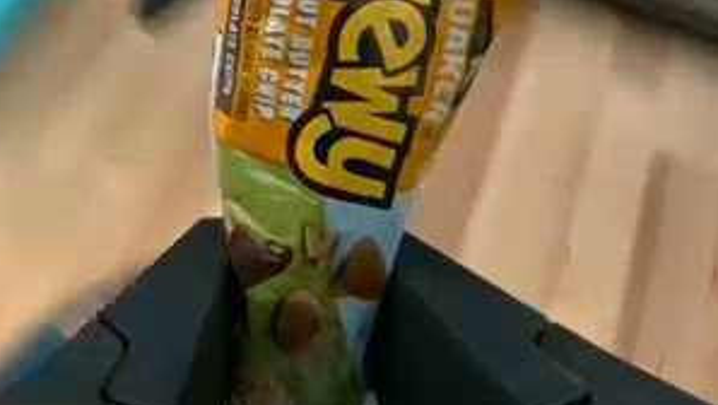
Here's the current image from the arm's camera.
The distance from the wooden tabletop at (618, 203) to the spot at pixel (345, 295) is 0.42 metres.
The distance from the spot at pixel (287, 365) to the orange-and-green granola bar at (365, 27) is 0.04 metres.
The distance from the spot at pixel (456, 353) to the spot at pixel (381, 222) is 0.02 metres.
